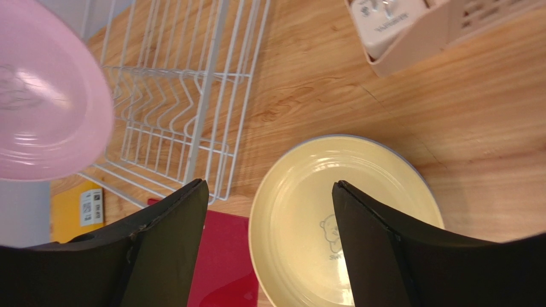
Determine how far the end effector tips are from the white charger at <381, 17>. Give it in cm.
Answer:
19.9 cm
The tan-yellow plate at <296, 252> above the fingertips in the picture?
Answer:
No
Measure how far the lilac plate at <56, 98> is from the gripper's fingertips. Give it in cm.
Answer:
26.6 cm
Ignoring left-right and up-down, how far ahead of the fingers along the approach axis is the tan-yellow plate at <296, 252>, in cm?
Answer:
3.4 cm
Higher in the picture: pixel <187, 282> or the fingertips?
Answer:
The fingertips
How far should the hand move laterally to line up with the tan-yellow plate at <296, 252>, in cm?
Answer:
Right 3.3 cm
